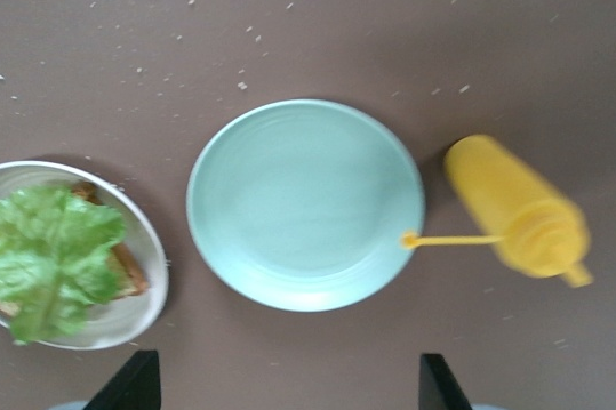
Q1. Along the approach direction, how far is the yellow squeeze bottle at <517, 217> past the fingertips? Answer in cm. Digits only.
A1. 9.5

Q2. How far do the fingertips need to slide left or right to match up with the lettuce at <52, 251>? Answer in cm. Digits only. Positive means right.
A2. -21.7

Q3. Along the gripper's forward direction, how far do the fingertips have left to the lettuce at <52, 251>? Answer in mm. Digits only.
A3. 210

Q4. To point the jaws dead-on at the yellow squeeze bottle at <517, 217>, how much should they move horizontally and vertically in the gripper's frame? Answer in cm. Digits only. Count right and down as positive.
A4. [12.3, -4.0]

